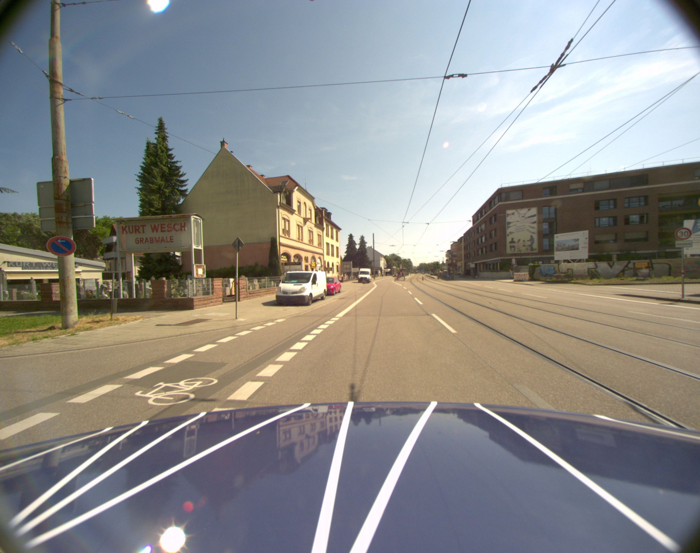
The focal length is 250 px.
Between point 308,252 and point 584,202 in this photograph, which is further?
point 584,202

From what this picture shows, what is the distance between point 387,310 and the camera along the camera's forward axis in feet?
37.1

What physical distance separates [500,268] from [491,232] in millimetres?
9806

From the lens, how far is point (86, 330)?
300 inches

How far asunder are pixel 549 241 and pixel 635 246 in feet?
38.0

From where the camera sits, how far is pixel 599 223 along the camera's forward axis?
42.4 meters

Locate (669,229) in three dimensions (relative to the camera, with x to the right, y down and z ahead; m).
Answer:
(51.13, -7.94, 39.53)

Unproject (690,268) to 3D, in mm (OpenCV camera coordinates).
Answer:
(28673, -900, 20792)

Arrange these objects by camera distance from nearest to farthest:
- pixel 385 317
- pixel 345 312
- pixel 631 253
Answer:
pixel 385 317
pixel 345 312
pixel 631 253

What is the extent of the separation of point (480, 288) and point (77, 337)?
24481 millimetres

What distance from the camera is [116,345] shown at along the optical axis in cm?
623

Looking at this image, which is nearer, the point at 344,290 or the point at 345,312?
the point at 345,312

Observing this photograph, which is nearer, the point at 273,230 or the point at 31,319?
the point at 31,319

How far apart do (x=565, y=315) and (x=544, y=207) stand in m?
47.9

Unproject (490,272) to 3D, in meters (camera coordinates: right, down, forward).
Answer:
(29.10, -1.52, 51.52)

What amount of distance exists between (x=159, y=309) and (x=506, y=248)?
174 feet

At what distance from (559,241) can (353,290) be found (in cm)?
2467

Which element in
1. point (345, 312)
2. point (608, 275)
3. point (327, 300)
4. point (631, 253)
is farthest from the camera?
point (631, 253)

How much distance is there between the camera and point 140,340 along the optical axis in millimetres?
6688

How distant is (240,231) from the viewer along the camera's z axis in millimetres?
27139

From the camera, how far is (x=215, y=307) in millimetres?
12535

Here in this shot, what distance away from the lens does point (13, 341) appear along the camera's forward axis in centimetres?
646

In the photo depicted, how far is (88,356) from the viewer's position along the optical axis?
5.50 m
